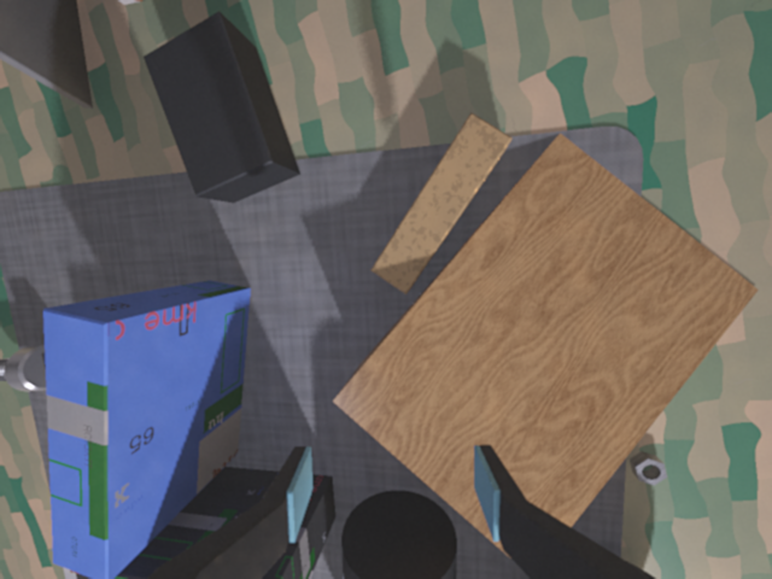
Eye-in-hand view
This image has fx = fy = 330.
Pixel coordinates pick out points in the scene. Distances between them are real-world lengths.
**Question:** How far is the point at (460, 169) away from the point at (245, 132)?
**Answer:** 10 cm.

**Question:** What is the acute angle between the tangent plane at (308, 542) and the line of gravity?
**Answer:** 0 degrees.

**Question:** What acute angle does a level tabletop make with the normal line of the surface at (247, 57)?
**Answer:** 0 degrees.

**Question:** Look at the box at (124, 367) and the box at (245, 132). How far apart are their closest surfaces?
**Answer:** 5 cm.

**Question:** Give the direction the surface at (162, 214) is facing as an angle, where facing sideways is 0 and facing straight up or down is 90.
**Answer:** 90 degrees.

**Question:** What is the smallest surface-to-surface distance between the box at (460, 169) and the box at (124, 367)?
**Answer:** 8 cm.

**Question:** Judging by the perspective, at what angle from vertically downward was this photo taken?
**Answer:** 14 degrees.

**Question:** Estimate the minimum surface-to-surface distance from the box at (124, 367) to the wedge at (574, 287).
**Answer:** 7 cm.

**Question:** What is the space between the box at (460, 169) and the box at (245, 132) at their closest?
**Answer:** 7 cm.

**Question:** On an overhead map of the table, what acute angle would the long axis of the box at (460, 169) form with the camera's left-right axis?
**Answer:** 57 degrees.

